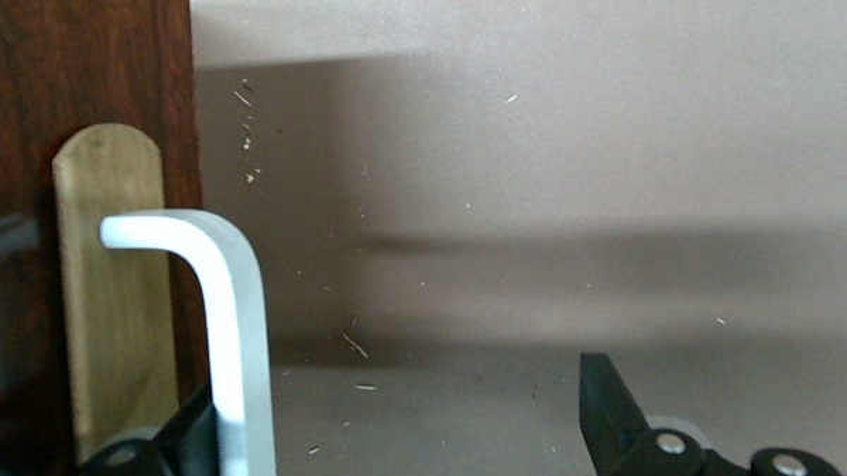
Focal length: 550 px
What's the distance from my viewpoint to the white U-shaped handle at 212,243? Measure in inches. 4.6 inches
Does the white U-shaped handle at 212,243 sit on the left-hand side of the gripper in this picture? Yes
